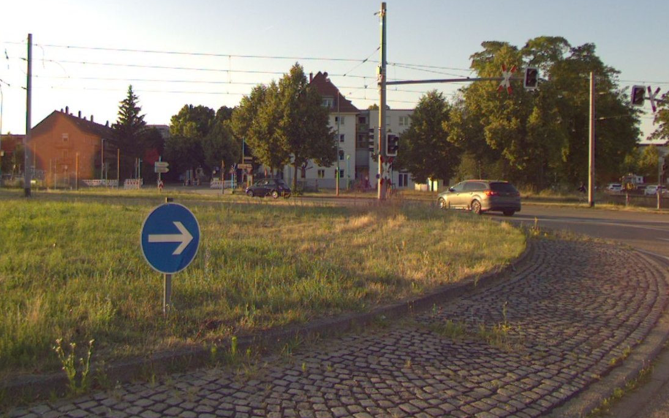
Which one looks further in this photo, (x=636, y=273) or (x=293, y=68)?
(x=293, y=68)

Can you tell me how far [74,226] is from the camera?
10.3m

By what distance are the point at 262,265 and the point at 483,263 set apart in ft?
10.0

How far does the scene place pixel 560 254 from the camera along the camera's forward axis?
11.2 meters

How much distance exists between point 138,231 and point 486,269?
16.6ft

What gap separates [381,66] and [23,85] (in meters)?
19.3

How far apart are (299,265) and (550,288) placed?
3.03m

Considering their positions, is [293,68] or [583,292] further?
[293,68]

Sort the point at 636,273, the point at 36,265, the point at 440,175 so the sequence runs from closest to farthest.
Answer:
the point at 36,265 < the point at 636,273 < the point at 440,175

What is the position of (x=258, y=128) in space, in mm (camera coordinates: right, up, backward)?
(-7410, 7459, -57690)

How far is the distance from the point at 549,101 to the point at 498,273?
41.8 metres

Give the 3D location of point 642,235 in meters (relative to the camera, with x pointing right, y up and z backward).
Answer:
(7.81, -0.60, -17.14)

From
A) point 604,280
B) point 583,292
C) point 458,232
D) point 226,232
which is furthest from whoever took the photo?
point 458,232

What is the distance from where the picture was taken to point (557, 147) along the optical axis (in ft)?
179

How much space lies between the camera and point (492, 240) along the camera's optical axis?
12087 millimetres

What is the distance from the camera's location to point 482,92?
154 feet

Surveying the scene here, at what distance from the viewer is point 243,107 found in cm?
6866

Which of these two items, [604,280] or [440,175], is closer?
[604,280]

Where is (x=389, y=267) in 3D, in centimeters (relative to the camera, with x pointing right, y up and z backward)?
(64, -67, -761)

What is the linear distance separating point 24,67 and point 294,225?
2470 cm

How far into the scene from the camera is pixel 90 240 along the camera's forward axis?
840 cm

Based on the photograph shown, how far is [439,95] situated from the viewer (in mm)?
62461

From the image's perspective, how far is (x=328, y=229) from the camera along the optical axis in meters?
13.2
